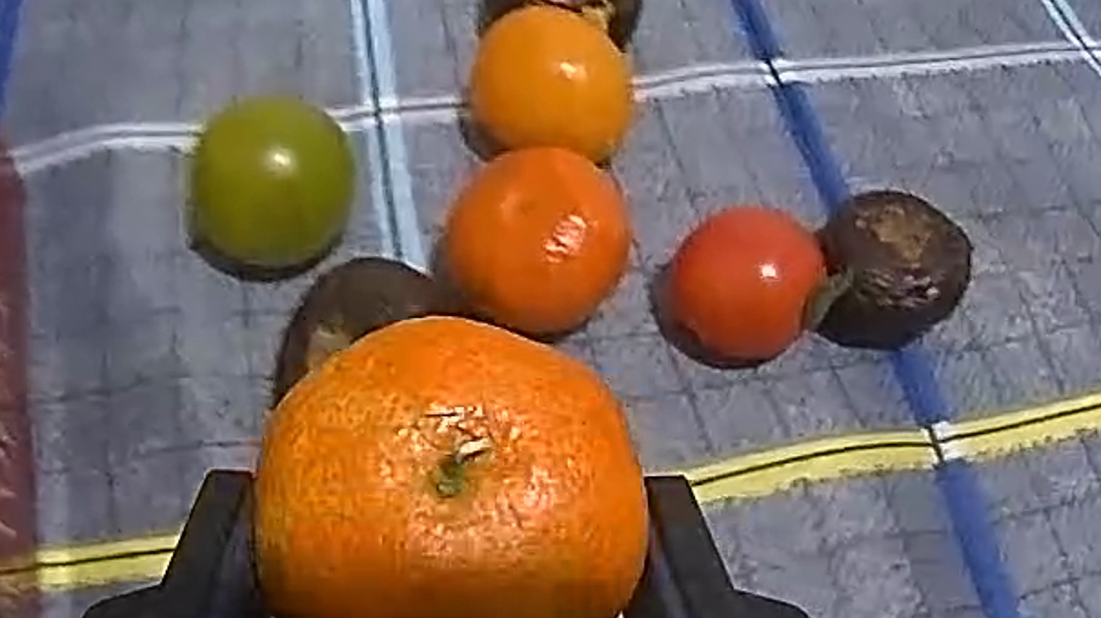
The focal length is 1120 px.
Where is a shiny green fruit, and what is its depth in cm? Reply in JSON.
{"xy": [272, 182], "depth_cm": 22.7}
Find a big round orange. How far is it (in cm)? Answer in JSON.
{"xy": [450, 513], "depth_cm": 9.2}
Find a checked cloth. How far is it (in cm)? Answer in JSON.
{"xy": [1074, 0], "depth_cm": 30.2}
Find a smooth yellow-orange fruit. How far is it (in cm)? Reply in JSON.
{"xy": [550, 80], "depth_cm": 24.4}
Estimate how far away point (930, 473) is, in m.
0.21
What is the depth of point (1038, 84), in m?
0.28
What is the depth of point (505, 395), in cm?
10.0
